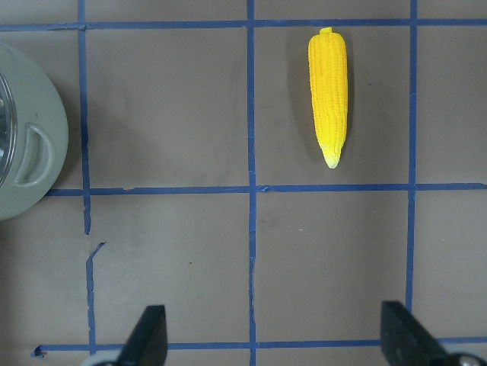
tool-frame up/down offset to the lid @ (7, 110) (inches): 4.5 up
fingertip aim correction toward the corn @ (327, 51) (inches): 3.7 to the right / 7.9 up
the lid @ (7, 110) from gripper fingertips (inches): 14.5
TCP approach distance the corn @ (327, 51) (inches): 13.2
